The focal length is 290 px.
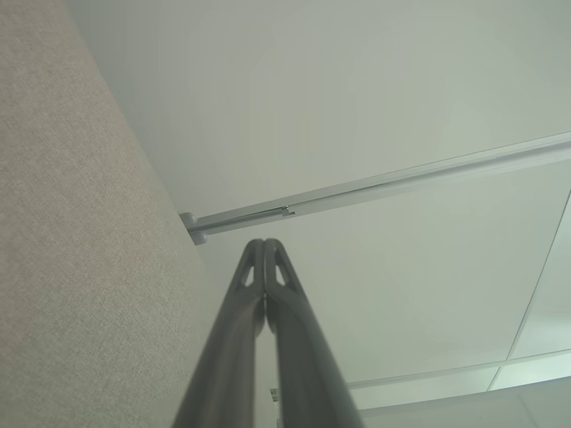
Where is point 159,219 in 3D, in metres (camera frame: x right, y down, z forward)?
(-0.148, 0.007, 0.332)

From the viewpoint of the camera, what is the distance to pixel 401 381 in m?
1.232

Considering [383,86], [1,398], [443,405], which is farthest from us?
[443,405]

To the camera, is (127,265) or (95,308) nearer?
(95,308)

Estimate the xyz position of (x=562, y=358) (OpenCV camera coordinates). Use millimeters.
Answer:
(1111, 576, 1131)

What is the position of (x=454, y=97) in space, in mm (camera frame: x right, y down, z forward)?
(366, -254, 652)

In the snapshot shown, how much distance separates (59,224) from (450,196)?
82.6 cm

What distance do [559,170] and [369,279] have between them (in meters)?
0.560

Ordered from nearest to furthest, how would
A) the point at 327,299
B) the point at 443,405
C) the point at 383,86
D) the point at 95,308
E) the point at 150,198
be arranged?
the point at 95,308 < the point at 150,198 < the point at 383,86 < the point at 327,299 < the point at 443,405

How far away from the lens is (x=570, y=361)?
113.9 cm

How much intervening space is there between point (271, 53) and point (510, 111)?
21.48 inches

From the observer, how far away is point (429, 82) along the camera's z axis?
63.5 cm

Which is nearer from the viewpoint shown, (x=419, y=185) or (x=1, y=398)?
(x=1, y=398)

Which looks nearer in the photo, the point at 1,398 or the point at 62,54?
the point at 1,398

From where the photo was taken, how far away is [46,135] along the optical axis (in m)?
0.191

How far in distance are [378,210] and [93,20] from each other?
0.748 m

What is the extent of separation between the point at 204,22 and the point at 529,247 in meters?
1.037

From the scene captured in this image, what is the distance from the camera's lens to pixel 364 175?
75.6cm

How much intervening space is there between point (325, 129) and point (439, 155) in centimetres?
29.0

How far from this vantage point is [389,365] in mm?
1179

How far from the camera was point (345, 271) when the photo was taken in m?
0.907

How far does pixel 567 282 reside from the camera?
0.949m

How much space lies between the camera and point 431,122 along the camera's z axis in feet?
2.244
